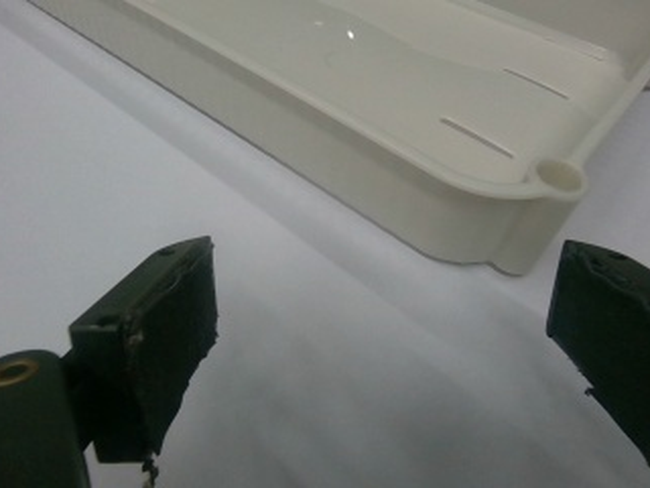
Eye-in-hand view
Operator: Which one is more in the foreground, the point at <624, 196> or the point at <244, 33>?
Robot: point at <624, 196>
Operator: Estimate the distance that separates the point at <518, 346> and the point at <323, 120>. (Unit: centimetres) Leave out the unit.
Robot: 10
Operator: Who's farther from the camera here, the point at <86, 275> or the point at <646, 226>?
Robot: point at <646, 226>
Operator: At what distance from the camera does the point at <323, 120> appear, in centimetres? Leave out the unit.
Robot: 15
